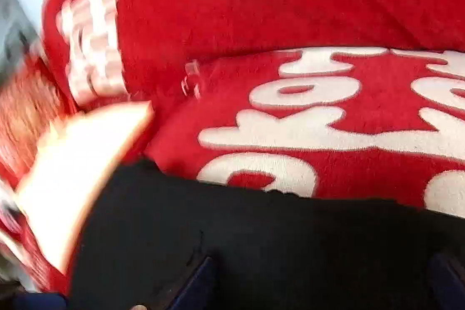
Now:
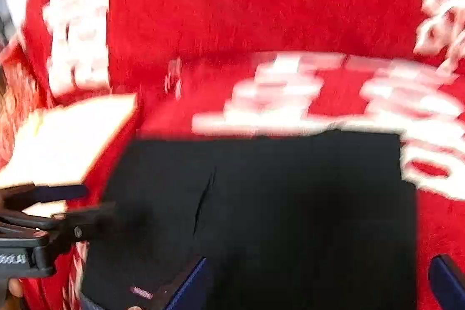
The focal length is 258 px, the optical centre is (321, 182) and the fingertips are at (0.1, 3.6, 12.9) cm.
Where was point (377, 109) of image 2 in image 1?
[431, 121]
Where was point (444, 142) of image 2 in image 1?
out of view
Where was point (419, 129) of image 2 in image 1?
out of view
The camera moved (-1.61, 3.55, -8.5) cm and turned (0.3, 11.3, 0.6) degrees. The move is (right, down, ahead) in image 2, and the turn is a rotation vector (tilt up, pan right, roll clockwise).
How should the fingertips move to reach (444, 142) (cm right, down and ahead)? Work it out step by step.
Match in image 1: out of view, so can't triangulate
Depth ≈ 27.5 cm
Right of the camera ≈ 14.3 cm
Down from the camera ≈ -4.7 cm
Offset = (right, down, depth) − fingertips = (14.3, -4.7, 27.5) − (0.1, 3.6, 12.9) = (14.2, -8.3, 14.6) cm
Is that point where the fingertips would close? no
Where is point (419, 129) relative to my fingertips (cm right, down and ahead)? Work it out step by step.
Match in image 1: out of view, so can't triangulate
Depth ≈ 29.2 cm
Right of the camera ≈ 11.8 cm
Down from the camera ≈ -6.5 cm
Offset = (right, down, depth) − fingertips = (11.8, -6.5, 29.2) − (0.1, 3.6, 12.9) = (11.7, -10.1, 16.3) cm
Is that point where the fingertips would close? no
